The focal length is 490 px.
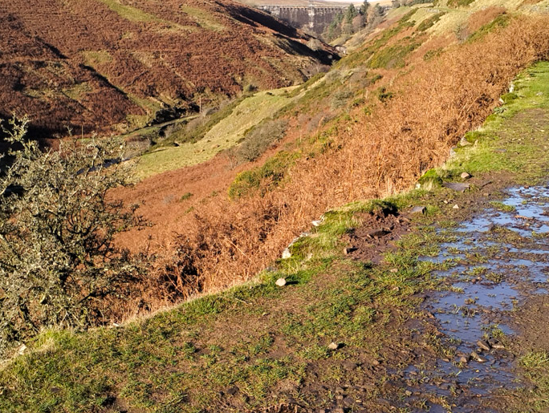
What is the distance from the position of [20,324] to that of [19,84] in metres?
52.9

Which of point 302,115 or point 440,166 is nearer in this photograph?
point 440,166

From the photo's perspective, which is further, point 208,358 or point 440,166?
point 440,166

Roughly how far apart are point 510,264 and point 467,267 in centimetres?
60

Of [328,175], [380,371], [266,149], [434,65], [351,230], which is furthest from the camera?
[266,149]

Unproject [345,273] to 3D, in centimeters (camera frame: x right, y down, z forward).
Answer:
(106, 99, 753)

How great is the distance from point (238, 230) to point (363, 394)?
10.0 meters

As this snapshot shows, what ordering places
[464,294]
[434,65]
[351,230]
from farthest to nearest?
[434,65]
[351,230]
[464,294]

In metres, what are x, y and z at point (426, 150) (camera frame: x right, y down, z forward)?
(4.18, -1.56, 13.68)

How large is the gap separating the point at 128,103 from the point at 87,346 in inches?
2236

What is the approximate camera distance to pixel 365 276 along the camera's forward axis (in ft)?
24.0

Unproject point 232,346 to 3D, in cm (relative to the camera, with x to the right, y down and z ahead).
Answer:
(-50, 164, 587)

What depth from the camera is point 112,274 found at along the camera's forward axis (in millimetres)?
11372

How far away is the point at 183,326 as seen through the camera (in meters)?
6.48

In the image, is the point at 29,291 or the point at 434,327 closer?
the point at 434,327

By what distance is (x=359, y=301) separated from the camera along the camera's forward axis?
6.66m

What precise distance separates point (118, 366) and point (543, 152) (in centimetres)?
1079

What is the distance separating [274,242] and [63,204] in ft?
15.8

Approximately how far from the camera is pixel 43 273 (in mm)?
9646

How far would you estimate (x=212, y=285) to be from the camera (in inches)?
417

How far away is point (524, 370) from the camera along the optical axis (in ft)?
16.6

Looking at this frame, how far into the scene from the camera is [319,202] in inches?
485

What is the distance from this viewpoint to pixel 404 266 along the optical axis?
24.6 feet
